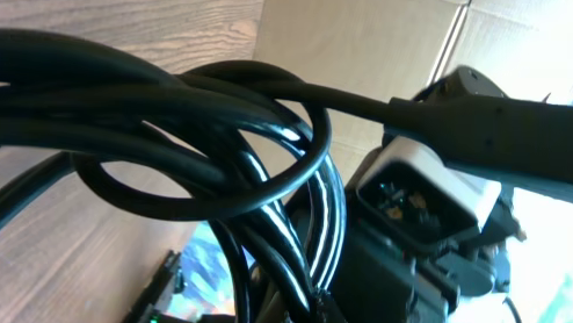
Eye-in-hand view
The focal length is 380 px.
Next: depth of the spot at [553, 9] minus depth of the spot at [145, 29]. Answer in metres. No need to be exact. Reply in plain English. Seen from the camera, the spot at [553, 9] lies further off than the spot at [145, 29] by about 0.42 metres.
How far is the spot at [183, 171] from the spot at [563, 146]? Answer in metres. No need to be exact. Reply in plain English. A string stretched from the spot at [183, 171] to the spot at [563, 146] would measure 0.09 metres.
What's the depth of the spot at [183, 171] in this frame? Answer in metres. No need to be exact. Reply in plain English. The spot at [183, 171] lies at roughly 0.07 metres from the camera.
